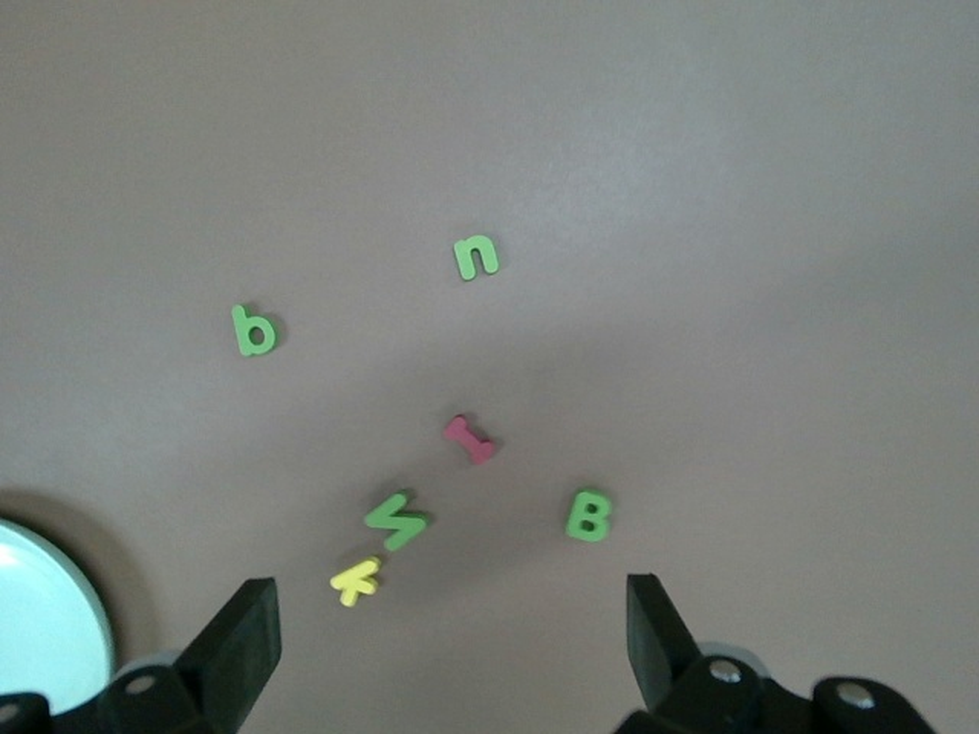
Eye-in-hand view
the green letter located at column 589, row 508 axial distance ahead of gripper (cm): 21.2
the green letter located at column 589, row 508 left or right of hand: right
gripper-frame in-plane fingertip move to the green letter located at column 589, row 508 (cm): right by 7.5; down by 5.5
